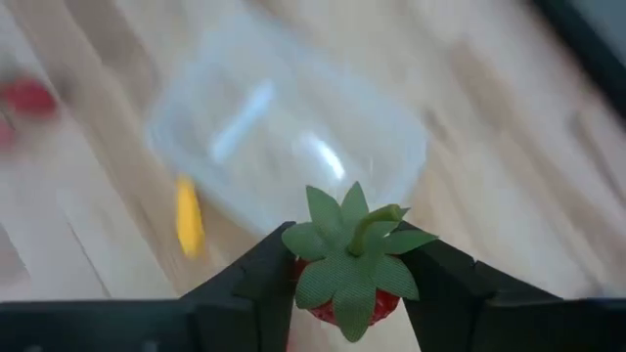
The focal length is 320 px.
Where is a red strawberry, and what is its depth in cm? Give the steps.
Location: (24, 94)
Edges: (16, 111), (44, 84)
Size in the image = √((44 - 16)² + (111 - 84)²) = 39 px
True size ≈ 2.9 cm
Distance from the camera = focal length · true size / size in the image = 320 · 2.9 / 39 = 23.8 cm
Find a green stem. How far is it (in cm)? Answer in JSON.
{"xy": [389, 213], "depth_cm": 8.8}
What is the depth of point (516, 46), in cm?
29.5
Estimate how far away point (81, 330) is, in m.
0.036
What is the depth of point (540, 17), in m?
0.297
